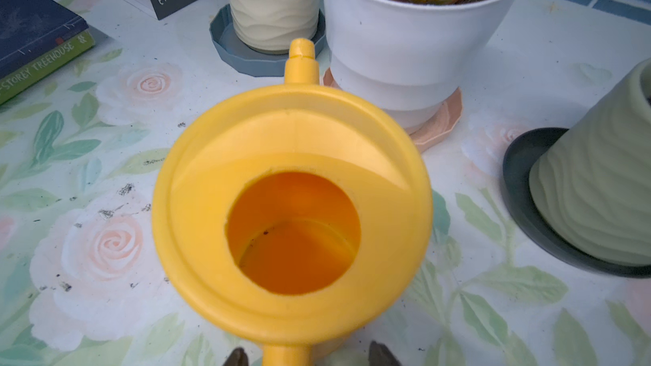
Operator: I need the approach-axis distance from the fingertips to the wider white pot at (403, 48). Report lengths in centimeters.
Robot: About 12.3 cm
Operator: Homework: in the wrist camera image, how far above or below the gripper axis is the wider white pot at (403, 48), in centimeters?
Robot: 9.3 cm up
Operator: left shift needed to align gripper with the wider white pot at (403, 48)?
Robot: No
